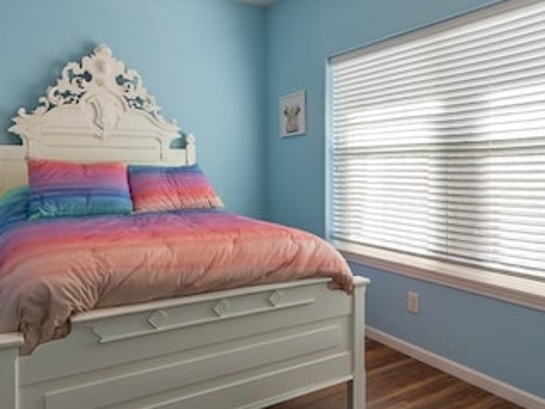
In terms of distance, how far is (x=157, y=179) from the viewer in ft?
9.59

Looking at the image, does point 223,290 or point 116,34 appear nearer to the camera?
point 223,290

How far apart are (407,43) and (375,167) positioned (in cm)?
84

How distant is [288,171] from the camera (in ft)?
12.6

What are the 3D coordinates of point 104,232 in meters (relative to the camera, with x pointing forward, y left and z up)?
(1.96, 0.77, -0.12)

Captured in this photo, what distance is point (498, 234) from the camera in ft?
7.81

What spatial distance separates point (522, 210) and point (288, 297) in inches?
51.0

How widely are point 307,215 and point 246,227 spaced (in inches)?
64.8

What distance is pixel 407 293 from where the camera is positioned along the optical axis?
9.12 feet

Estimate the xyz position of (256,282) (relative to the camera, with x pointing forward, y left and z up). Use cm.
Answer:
(178, 7, -31)

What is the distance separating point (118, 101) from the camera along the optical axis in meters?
3.26

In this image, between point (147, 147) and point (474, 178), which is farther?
point (147, 147)

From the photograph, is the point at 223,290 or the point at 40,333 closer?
the point at 40,333

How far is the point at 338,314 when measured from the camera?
2.02 metres

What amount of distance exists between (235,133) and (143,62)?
1007 millimetres

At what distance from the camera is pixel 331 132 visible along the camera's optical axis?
11.3 ft

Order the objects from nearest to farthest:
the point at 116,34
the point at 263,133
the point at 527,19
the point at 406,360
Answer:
the point at 527,19 < the point at 406,360 < the point at 116,34 < the point at 263,133

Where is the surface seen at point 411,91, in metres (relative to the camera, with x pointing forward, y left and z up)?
(2.77, -0.87, 0.72)

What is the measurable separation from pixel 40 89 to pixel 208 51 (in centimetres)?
142

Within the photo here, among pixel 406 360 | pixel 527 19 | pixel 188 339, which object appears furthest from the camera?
pixel 406 360

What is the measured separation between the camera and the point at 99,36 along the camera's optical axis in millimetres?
3217

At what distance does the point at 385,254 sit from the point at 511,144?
1.09 m

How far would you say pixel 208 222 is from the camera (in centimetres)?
230
